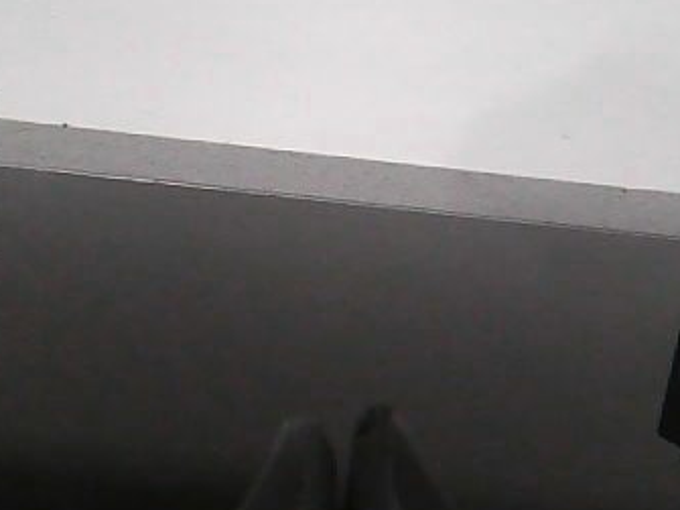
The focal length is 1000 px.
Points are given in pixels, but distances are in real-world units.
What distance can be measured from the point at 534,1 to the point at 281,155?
0.543 feet

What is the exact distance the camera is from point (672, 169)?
576 mm

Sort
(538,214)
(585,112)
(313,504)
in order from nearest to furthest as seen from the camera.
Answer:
(313,504), (538,214), (585,112)

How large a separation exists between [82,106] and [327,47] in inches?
5.76

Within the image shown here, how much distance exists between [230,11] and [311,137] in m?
0.09

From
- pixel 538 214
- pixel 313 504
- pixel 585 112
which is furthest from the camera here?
pixel 585 112

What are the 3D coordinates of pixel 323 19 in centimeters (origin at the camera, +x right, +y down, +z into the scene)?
(-0.9, -13.1, 55.0)

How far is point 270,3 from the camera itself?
547mm

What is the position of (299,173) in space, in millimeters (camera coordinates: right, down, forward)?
(-22, -44, 544)

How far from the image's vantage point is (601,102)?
0.56 meters

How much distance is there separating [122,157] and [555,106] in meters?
0.24

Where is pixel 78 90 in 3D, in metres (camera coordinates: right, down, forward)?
(-0.150, -0.094, 0.571)

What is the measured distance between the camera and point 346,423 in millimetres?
323

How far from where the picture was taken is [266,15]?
550 mm

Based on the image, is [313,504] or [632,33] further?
[632,33]

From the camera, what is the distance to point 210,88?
56.8cm

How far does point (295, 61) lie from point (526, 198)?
15.0 centimetres

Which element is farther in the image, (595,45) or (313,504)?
(595,45)

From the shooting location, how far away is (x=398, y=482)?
0.10m

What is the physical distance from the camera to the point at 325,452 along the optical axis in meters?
0.10

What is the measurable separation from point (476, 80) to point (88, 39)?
219 millimetres

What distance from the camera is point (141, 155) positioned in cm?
54.7

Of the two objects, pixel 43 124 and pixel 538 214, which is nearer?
pixel 538 214
